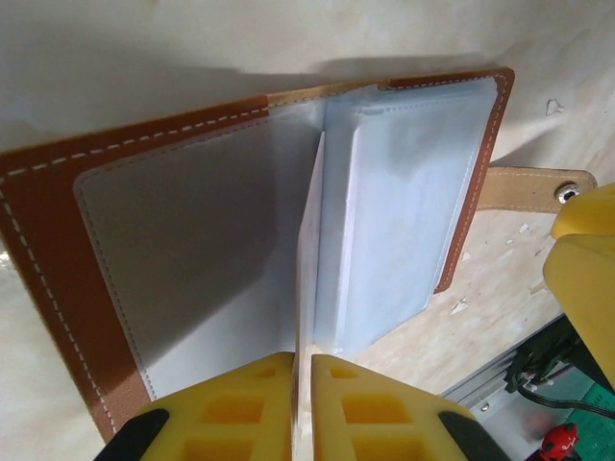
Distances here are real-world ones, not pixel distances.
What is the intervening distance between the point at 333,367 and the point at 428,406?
2.2 cm

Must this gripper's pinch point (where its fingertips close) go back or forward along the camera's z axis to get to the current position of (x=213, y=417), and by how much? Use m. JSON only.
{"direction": "back", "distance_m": 0.023}

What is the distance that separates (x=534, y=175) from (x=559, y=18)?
0.060m

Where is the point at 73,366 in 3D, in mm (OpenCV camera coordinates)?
(-63, 37, 103)

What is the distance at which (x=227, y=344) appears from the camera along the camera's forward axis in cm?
13.2

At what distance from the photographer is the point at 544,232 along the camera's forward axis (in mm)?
233

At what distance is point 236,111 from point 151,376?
0.086 meters

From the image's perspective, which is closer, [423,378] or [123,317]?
[123,317]

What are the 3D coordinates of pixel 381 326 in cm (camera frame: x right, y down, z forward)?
(3.3, 3.8, 15.6)

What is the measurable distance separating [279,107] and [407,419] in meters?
0.077

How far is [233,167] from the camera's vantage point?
0.326ft

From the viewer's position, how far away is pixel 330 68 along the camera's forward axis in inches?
4.00

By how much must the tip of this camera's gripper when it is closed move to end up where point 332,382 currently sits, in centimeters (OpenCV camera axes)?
(0.5, -0.5, -1.9)

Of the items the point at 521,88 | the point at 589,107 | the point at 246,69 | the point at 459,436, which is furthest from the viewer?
the point at 589,107

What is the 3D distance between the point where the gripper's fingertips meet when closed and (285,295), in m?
0.045

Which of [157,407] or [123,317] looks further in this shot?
[123,317]

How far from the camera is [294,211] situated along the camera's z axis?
0.390 feet

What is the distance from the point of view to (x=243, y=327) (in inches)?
5.23

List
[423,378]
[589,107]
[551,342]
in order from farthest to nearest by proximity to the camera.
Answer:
[551,342]
[423,378]
[589,107]

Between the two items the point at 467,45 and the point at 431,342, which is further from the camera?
the point at 431,342

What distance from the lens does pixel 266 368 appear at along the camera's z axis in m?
0.081

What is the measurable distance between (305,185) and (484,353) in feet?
0.827

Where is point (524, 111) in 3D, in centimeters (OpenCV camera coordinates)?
(9.4, -5.1, 15.7)

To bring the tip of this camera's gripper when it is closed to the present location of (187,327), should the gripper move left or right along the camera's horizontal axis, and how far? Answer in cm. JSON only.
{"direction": "left", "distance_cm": 3.6}

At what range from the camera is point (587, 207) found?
0.117 meters

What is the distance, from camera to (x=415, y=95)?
10.7 cm

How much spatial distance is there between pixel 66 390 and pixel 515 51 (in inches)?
7.36
